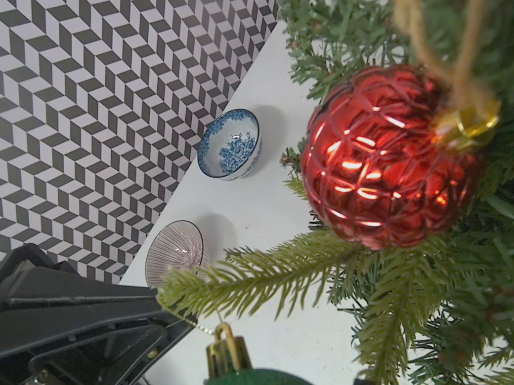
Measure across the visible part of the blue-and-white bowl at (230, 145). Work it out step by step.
True size ≈ 12.6 cm
Edge pixels: (220, 179), (242, 109)
Apparent size = √((242 - 220)² + (179 - 109)²) = 73 px
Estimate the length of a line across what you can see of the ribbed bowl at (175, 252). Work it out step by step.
True size ≈ 11.5 cm
Edge pixels: (144, 265), (202, 236)
Apparent size = √((202 - 144)² + (265 - 236)²) = 65 px
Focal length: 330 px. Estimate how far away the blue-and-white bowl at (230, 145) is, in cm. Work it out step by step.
Distance from the camera = focal length · true size / apparent size = 330 · 12.6 / 73 = 57.0 cm
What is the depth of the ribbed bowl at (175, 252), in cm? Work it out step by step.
Distance from the camera = focal length · true size / apparent size = 330 · 11.5 / 65 = 58.4 cm
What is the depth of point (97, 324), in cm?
13.2
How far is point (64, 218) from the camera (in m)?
0.626
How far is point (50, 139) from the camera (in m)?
0.553
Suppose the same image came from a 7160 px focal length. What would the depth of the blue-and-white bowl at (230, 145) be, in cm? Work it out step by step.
Distance from the camera = focal length · true size / apparent size = 7160 · 12.6 / 73 = 1235.8 cm
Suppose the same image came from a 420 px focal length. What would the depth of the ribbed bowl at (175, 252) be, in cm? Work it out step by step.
Distance from the camera = focal length · true size / apparent size = 420 · 11.5 / 65 = 74.3 cm
